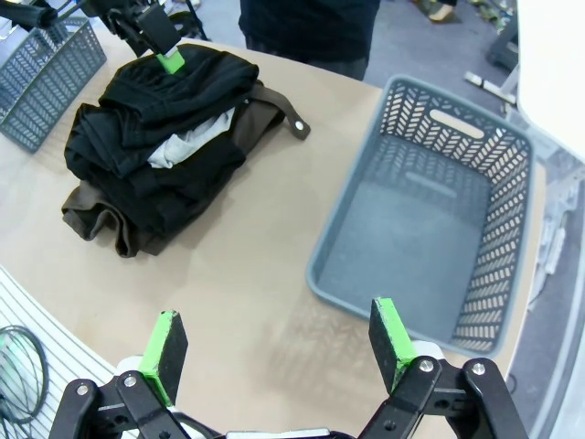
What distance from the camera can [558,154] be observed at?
1.430m

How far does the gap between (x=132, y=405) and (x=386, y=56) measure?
2.027 meters

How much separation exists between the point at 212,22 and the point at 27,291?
205.9cm

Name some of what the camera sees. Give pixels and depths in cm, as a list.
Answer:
- pale grey-blue garment (187, 147): 37.3 cm

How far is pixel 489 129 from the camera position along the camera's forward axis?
1.278 ft

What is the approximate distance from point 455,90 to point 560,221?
36.70 inches

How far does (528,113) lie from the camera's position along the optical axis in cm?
53.1

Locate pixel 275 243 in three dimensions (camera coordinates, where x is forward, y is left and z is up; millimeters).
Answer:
(456, 23, -24)

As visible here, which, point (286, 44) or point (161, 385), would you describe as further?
point (286, 44)

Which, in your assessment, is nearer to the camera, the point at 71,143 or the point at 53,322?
the point at 71,143

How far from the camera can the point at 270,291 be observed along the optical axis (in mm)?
436

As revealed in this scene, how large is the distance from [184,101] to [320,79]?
0.291 meters

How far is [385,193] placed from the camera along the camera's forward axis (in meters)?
0.470

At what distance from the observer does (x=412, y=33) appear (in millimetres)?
1787

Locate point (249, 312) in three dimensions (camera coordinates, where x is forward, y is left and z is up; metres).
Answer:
(0.428, 0.057, -0.114)

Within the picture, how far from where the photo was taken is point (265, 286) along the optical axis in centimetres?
43.8

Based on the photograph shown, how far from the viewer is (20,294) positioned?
58.8cm
